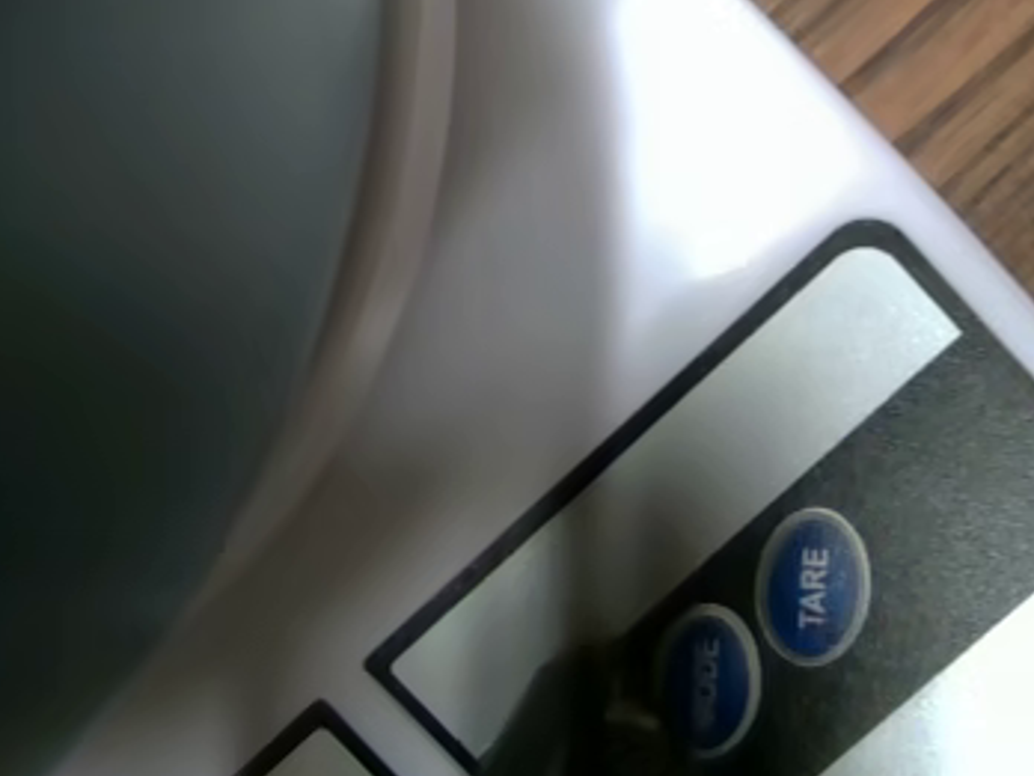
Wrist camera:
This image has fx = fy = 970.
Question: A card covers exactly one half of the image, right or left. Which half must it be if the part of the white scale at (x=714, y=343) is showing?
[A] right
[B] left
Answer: B

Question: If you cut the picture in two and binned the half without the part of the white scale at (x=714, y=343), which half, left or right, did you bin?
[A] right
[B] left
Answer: B

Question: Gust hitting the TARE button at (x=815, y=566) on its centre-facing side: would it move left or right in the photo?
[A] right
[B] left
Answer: A

